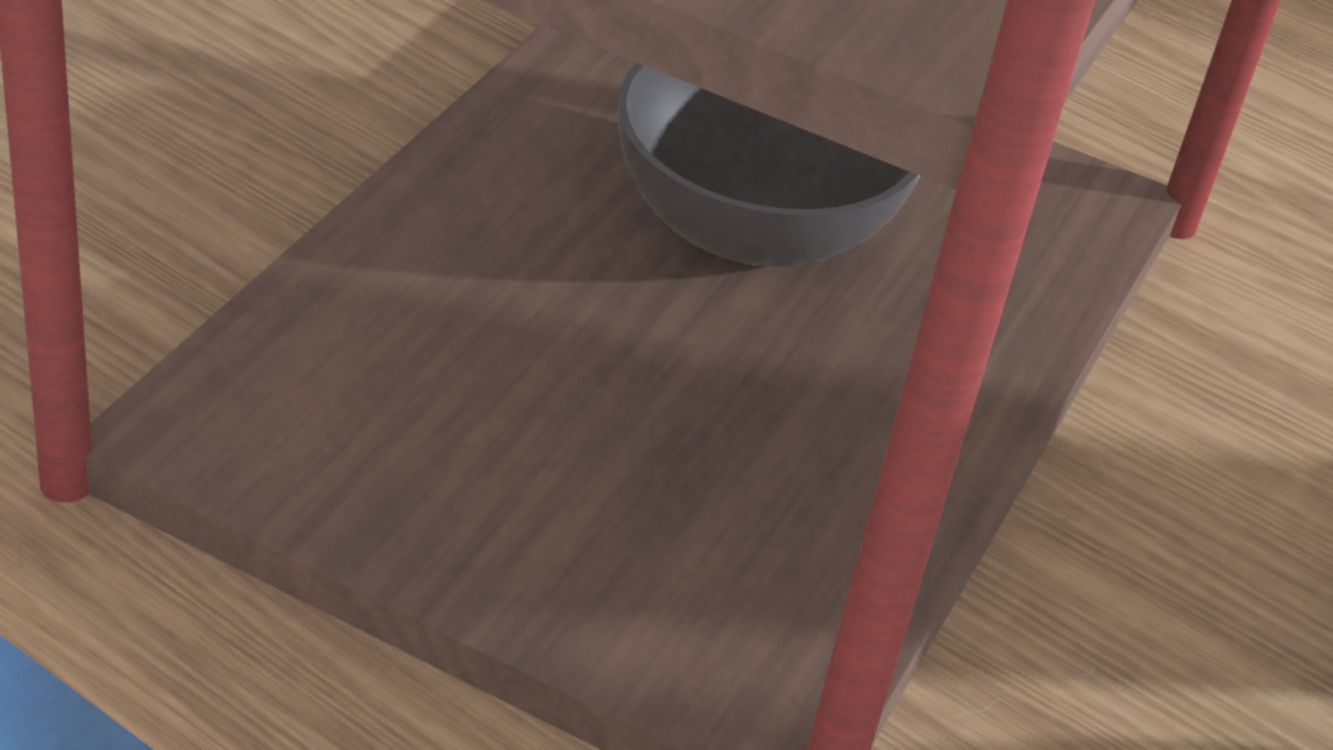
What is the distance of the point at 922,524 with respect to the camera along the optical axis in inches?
19.62

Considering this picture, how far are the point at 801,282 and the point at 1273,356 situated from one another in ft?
0.57

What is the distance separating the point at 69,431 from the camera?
637 millimetres

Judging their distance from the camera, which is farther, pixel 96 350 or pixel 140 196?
pixel 140 196

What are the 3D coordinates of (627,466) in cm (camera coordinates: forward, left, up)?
(67.4, 1.2, -2.8)

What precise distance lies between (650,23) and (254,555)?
245mm

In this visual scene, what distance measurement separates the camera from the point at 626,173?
2.579ft

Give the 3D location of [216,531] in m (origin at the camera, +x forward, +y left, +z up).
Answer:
(0.639, 0.131, -0.046)

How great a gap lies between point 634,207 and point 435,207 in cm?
7.0

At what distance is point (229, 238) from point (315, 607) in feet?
0.56

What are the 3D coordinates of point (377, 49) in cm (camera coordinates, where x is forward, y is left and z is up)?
(85.2, 11.2, 12.7)

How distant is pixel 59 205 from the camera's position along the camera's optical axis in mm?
583

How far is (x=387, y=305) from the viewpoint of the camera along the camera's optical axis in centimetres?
71.6

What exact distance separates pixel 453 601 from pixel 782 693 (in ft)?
0.32

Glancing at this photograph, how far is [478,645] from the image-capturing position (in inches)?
24.16

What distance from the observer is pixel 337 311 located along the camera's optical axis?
0.71 m

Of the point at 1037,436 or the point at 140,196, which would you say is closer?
the point at 1037,436

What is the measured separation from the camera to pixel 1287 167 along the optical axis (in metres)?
0.87

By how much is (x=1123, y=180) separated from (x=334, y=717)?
37.8cm

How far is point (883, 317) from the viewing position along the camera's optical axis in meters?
0.74

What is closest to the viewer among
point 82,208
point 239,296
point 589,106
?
point 239,296

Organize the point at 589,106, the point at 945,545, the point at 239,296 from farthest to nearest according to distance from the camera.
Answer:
the point at 589,106 → the point at 239,296 → the point at 945,545

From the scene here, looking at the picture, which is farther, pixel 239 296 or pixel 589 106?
pixel 589 106
